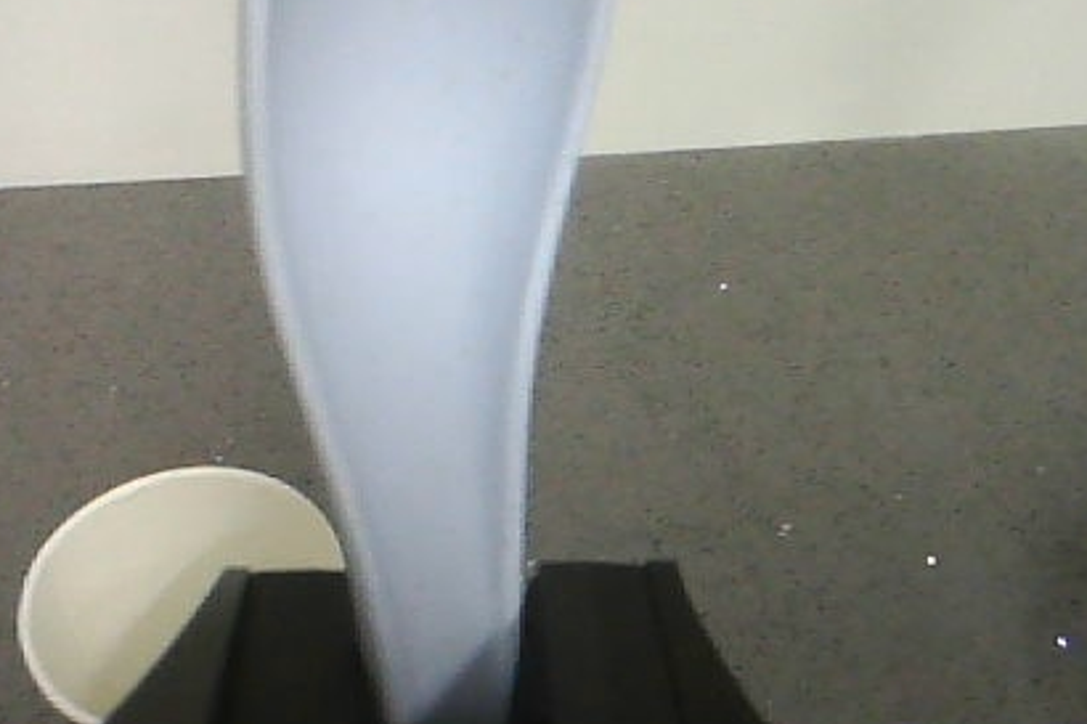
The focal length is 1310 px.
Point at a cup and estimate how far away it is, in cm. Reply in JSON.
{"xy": [173, 582], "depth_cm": 41.9}
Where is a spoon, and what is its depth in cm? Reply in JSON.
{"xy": [428, 144], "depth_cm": 11.0}
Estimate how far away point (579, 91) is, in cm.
11.5
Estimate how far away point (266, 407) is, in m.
0.596
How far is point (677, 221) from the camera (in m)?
0.704
